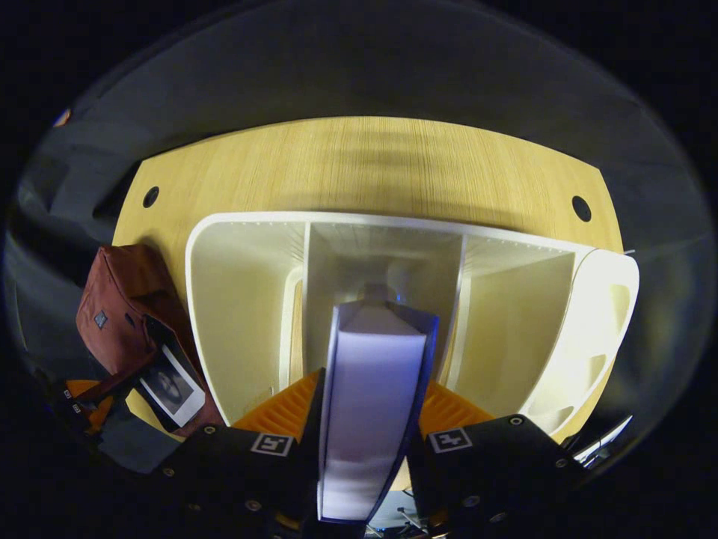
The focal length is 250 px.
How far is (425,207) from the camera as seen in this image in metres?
0.303

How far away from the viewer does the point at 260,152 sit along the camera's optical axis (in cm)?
32.9

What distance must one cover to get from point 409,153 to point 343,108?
131mm

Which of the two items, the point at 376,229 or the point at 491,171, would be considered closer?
the point at 376,229

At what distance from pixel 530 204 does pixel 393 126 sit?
0.261 metres

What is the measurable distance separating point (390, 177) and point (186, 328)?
0.395 meters

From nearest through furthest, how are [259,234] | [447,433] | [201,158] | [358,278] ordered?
[447,433] < [259,234] < [358,278] < [201,158]

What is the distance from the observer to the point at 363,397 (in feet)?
0.272

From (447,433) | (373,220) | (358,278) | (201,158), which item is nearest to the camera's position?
(447,433)

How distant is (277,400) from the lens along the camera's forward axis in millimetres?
96

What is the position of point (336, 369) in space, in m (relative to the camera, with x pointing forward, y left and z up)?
(0.086, 0.009, -0.045)

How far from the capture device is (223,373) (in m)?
0.163

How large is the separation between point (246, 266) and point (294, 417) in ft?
0.506

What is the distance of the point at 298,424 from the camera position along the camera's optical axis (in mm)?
78

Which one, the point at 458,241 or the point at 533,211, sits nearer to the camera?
the point at 458,241

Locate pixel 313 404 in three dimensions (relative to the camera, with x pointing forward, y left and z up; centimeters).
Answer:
(9.5, 2.1, -7.3)

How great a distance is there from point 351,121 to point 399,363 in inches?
15.67

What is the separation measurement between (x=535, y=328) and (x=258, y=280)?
0.811ft

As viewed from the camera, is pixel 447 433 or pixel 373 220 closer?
pixel 447 433

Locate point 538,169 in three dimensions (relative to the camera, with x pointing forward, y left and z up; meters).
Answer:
(0.290, -0.314, 0.200)

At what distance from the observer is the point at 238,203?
1.055 ft

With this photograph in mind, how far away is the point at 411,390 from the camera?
8.3 cm

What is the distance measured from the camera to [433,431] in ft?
0.233
